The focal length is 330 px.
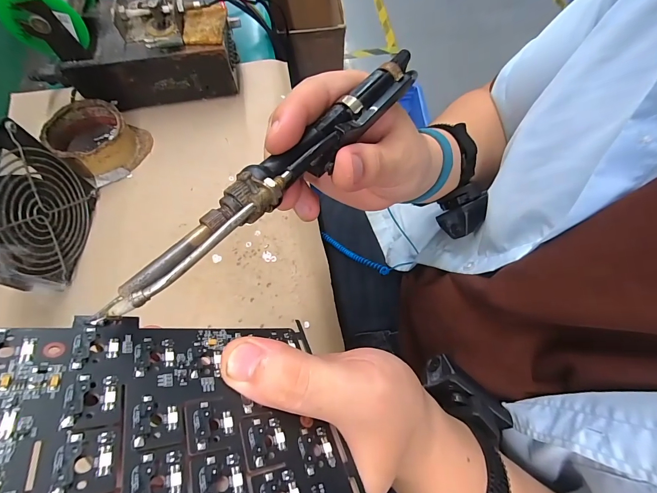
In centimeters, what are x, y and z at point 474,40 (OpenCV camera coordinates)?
(69.9, -98.4, 158.0)

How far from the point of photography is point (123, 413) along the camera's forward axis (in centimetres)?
11.0

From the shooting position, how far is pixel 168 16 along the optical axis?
1.229 ft

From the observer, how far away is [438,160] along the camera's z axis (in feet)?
0.93

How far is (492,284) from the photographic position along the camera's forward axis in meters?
0.28

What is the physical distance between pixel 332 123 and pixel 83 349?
0.14 meters

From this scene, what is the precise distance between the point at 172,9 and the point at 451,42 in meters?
1.62

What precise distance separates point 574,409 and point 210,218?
9.80 inches

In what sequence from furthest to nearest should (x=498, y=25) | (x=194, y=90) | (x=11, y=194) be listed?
(x=498, y=25) → (x=194, y=90) → (x=11, y=194)

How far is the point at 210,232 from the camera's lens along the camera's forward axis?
0.14 meters

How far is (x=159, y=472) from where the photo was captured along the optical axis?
0.10m

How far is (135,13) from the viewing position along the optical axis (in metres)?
0.37

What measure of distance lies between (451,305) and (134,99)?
0.44 m

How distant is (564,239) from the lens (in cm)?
22.1

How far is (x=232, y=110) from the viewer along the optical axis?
0.42 metres

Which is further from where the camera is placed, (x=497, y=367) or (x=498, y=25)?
(x=498, y=25)

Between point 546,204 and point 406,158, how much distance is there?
13.0 cm

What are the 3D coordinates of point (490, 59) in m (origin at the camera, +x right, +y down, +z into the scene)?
(0.790, -0.912, 1.615)

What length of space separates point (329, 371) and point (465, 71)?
189.8 centimetres

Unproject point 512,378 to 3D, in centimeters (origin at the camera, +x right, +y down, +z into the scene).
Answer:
(15.4, 11.0, 28.0)

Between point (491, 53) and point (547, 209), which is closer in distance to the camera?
point (547, 209)

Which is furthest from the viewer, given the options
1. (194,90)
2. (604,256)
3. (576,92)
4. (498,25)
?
(498,25)

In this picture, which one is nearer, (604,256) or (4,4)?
(604,256)
